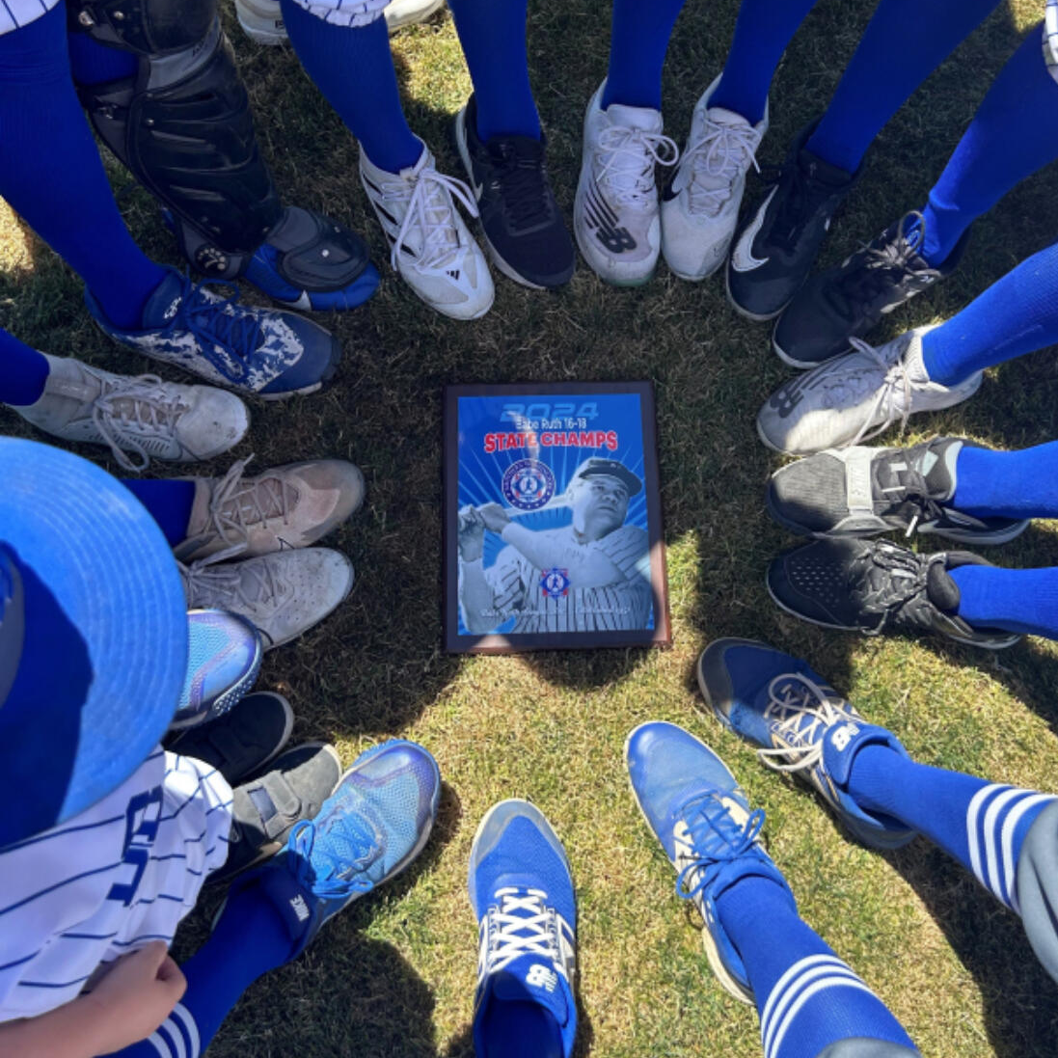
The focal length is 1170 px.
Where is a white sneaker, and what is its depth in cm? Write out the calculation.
Location: (136, 416)
Opposite edges: (13, 406), (246, 431)
Size in pixels = sqrt((246 - 13)^2 + (431 - 406)^2) = 234 px
True size: about 24.0 cm
Distance from the camera = focal length * true size / size in pixels = 1170 * 24.0 / 234 = 120.0 cm
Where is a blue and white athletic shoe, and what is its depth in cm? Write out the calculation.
Location: (700, 830)
Opposite edges: (660, 722), (754, 997)
Size in pixels = sqrt((754 - 660)^2 + (997 - 722)^2) = 291 px
True size: about 29.4 cm
Distance from the camera = focal length * true size / size in pixels = 1170 * 29.4 / 291 = 118.2 cm
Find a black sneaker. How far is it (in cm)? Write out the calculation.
Location: (883, 494)
Opposite edges: (770, 488), (1028, 520)
Size in pixels = sqrt((1028 - 770)^2 + (520 - 488)^2) = 260 px
True size: about 28.0 cm
Distance from the camera = focal length * true size / size in pixels = 1170 * 28.0 / 260 = 126.0 cm
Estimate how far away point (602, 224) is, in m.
1.296
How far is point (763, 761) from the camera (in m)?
1.240
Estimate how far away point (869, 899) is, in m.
1.208
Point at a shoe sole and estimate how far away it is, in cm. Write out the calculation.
Location: (707, 935)
Opposite edges: (625, 742), (745, 1003)
Size in pixels = sqrt((745 - 625)^2 + (1003 - 742)^2) = 287 px
True size: about 28.4 cm
Distance from the camera = focal length * true size / size in pixels = 1170 * 28.4 / 287 = 115.8 cm
